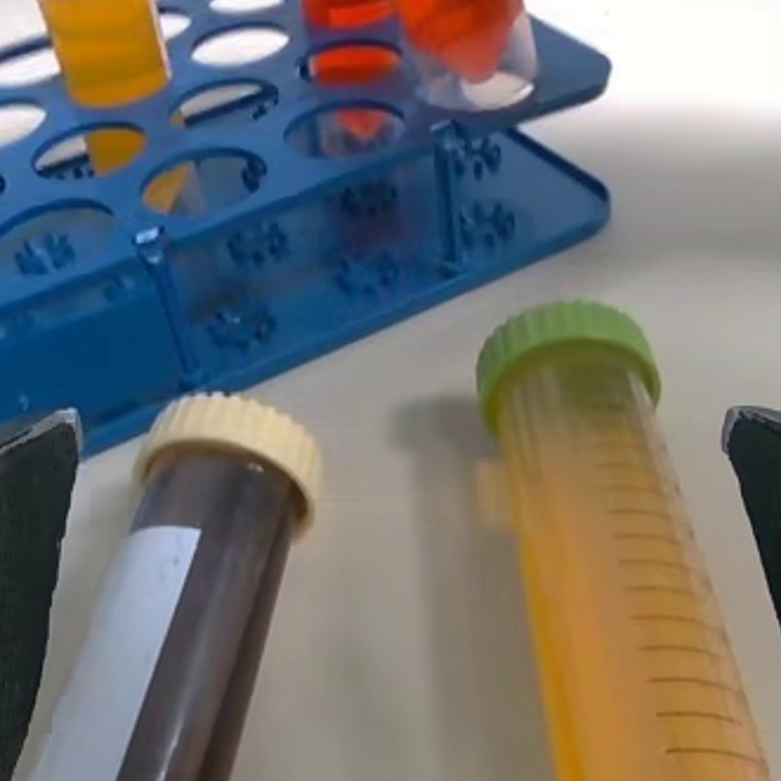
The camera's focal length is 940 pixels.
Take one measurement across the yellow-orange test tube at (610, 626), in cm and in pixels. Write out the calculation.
Physical span ≈ 2.8 cm
Edge pixels: (533, 644), (715, 604)
Span in the image = sqrt((715 - 533)^2 + (644 - 604)^2) = 186 px
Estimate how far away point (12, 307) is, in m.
0.19
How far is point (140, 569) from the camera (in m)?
0.15
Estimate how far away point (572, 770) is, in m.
0.13
